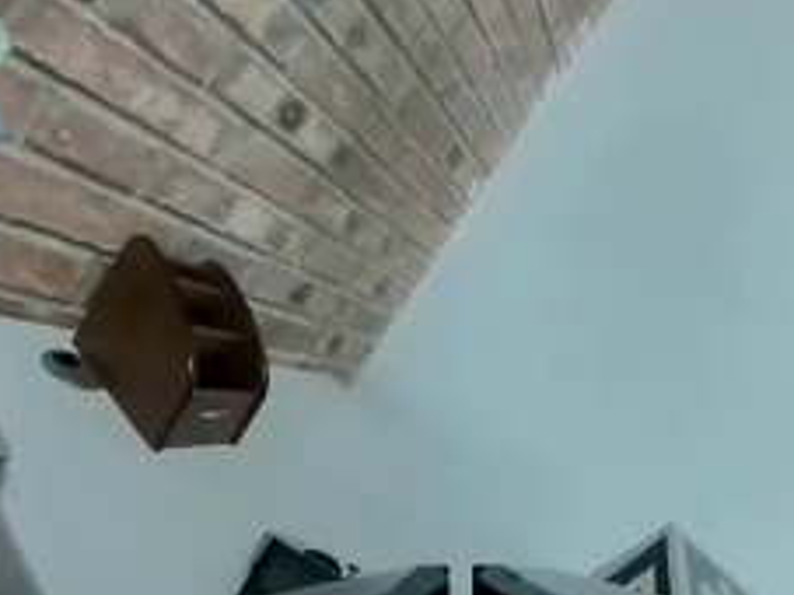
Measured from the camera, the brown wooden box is 0.380 m away.
